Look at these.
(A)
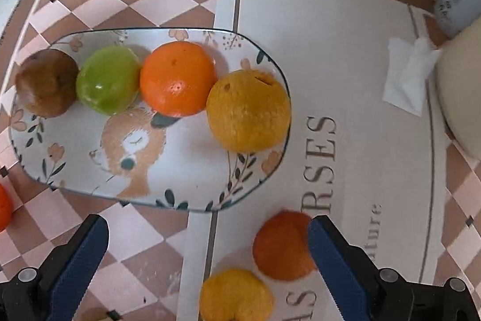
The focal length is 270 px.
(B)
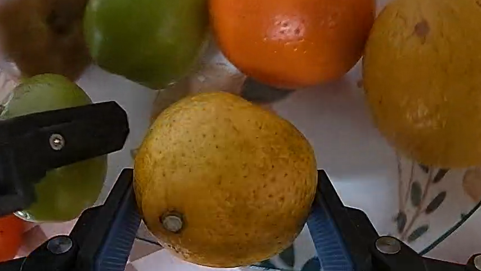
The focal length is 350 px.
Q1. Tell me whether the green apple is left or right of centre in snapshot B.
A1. Left.

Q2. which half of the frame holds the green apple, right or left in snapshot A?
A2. Left.

